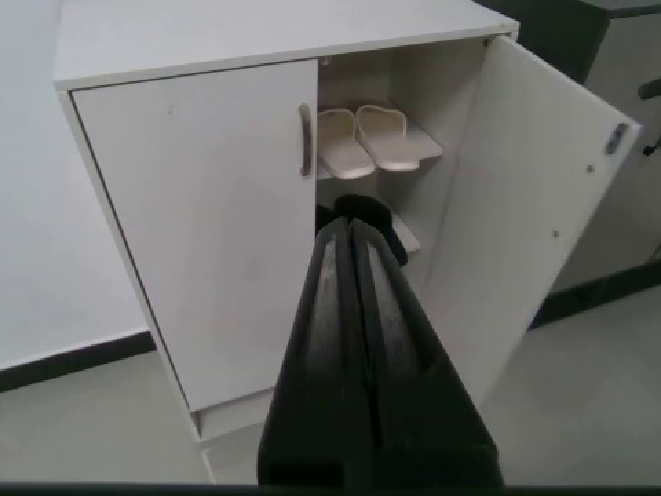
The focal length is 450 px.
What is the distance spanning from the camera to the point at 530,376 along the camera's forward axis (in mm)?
1216

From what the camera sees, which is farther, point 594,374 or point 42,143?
point 594,374

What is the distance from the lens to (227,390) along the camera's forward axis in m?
0.895

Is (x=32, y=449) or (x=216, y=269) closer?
(x=216, y=269)

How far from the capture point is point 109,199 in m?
0.520

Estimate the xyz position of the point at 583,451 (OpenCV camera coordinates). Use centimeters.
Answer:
(60.5, 48.8, 109.3)

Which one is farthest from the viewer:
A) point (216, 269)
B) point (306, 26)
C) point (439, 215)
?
point (439, 215)

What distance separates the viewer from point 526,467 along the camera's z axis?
1.058 meters

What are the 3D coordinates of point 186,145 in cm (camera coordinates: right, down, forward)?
(-16.8, -11.9, 52.0)

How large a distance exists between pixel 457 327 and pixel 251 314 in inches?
16.37

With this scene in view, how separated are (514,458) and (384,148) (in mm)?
799

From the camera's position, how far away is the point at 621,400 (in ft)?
3.918

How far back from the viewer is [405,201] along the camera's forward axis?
981 mm

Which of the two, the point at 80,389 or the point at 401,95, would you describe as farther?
the point at 80,389

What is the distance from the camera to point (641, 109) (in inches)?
31.97

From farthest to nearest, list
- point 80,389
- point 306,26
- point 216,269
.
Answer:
point 80,389, point 216,269, point 306,26

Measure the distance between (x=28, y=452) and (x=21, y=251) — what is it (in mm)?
485

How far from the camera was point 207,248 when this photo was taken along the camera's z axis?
0.631m

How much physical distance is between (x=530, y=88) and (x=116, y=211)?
0.547m

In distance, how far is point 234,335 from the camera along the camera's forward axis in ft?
2.586

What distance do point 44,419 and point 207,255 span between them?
0.765m

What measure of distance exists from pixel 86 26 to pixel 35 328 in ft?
2.515

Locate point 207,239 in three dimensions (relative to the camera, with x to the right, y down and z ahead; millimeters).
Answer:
(-172, -12, 620)
